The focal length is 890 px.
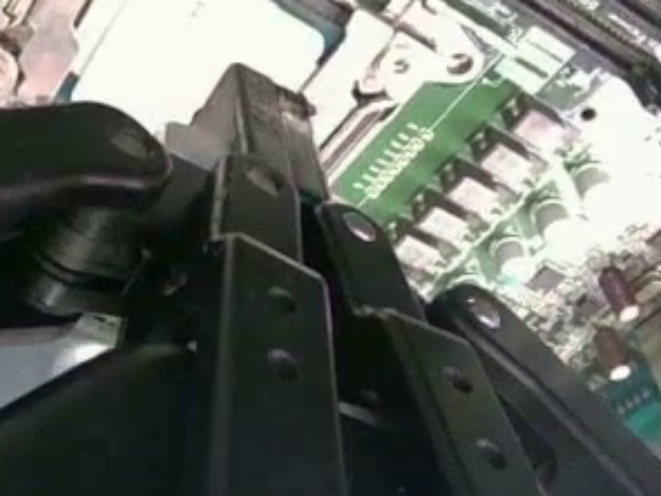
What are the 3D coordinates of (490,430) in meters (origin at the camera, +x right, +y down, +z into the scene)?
(0.015, 0.018, 0.092)

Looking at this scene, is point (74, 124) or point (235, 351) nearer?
point (235, 351)

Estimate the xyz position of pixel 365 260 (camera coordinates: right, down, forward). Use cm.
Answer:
(0.4, 0.1, 12.1)

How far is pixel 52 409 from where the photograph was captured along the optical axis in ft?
0.242

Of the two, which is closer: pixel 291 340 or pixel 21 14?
pixel 291 340

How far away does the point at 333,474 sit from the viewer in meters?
0.075

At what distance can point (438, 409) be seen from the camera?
0.297ft

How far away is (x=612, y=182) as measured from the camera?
0.207 m

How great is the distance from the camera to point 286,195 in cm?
12.4

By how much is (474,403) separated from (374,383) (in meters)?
0.012

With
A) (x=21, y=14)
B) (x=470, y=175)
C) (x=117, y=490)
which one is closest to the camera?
(x=117, y=490)

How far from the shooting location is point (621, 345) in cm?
24.6

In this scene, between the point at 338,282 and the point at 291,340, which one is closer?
the point at 291,340

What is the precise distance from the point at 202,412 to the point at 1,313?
3.8 cm

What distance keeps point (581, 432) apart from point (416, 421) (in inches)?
1.11

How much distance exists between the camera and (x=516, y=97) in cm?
19.8

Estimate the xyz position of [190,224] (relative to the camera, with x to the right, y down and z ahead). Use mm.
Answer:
(-18, -3, 113)

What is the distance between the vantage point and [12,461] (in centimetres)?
6.7

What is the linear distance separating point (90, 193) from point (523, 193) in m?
0.137

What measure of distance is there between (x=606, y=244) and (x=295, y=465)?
0.172 meters

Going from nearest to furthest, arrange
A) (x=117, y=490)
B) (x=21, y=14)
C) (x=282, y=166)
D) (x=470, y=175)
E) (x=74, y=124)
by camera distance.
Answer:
(x=117, y=490), (x=74, y=124), (x=282, y=166), (x=21, y=14), (x=470, y=175)

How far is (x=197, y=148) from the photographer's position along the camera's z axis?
13.2 cm
